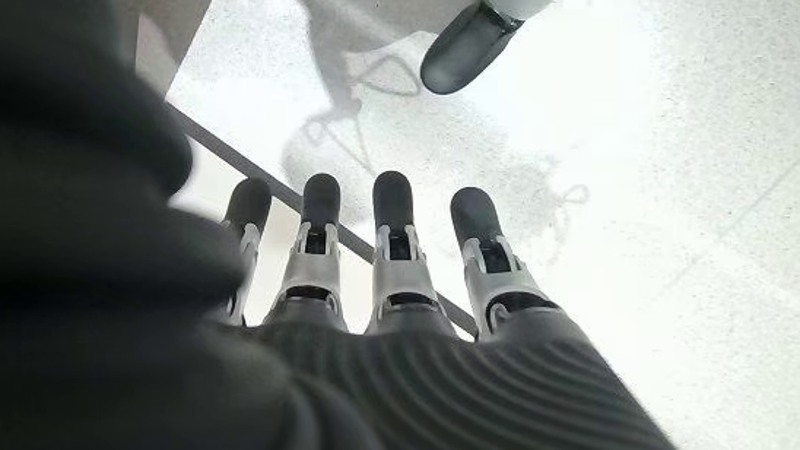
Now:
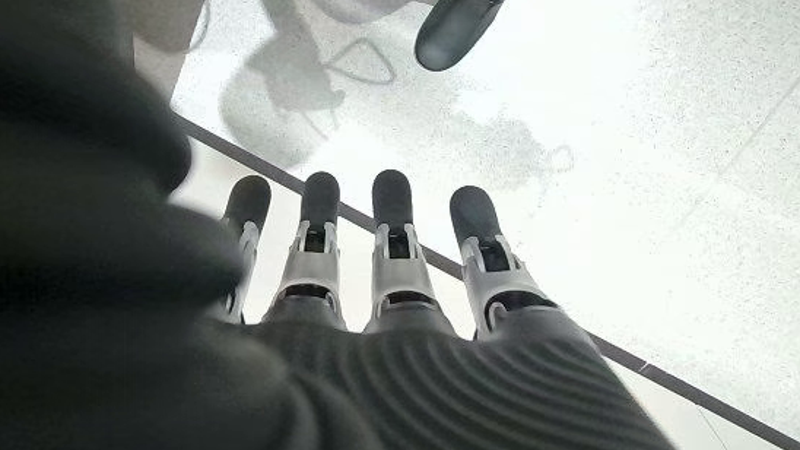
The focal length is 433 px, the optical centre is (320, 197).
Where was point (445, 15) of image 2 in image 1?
[456, 38]
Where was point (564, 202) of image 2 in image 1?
[556, 244]
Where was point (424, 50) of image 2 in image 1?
[429, 72]
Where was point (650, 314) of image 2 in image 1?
[632, 372]
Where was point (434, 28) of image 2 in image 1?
[442, 50]
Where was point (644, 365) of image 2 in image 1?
hidden
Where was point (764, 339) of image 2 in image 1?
[747, 412]
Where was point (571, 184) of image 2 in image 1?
[565, 227]
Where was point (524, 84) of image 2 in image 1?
[528, 118]
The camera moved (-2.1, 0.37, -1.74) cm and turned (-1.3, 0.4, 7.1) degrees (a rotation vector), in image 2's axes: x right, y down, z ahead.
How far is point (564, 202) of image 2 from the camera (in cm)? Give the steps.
Same point in image 1: (556, 244)
Lens distortion: small
Without the rotation = (556, 244) rotated by (1.3, -0.4, -7.1) degrees = (555, 205)
Disparity in x = 555 - 564 = -9 px, too small to triangulate
Depth: about 57.7 cm
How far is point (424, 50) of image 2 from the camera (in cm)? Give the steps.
Same point in image 1: (429, 72)
Lens distortion: small
Without the rotation = (429, 72) rotated by (1.3, -0.4, -7.1) degrees = (410, 49)
Disparity in x = 410 - 424 = -14 px
Pixels from centre = 410 - 320 = 90 px
Depth = (focal length * move right - pixels from centre * move ahead) / disparity = (433 * (-2.1) - 90 * (-1.74)) / (-14) = (-909.3 - (-156.6)) / (-14) = -752.7 / (-14) = 53.8 cm
